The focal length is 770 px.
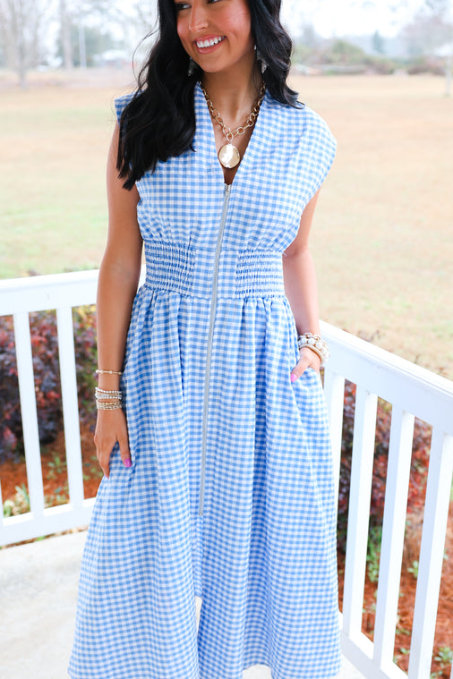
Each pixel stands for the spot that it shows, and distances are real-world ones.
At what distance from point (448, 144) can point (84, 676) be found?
19.4 ft

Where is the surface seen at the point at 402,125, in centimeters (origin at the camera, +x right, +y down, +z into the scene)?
(148, -180, 662)

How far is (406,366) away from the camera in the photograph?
163 centimetres

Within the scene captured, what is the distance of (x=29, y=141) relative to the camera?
6713mm

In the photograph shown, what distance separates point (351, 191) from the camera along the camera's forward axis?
6.85 meters

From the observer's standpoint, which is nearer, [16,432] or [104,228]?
[16,432]

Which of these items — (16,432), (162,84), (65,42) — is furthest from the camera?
(65,42)

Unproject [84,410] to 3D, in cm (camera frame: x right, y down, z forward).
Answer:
(-79, 40, 429)

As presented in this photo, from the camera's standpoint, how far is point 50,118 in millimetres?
6478

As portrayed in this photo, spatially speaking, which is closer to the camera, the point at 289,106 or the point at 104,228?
the point at 289,106

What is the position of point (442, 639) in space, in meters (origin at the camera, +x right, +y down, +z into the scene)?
(0.81, 1.12, 2.81)

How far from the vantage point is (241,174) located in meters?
1.36

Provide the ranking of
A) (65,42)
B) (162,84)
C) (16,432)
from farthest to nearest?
(65,42) > (16,432) > (162,84)

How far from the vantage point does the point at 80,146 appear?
6.89 metres

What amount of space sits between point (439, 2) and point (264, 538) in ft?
16.7

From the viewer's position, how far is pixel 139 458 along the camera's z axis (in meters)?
1.45

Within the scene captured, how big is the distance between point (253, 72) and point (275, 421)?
25.4 inches

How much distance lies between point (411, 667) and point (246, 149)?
1.17 meters

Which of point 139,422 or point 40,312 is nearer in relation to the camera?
point 139,422

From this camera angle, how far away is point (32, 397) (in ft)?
7.76

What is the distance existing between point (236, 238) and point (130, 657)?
2.80 ft

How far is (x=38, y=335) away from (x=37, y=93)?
305 centimetres

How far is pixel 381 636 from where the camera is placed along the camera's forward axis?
5.85 ft
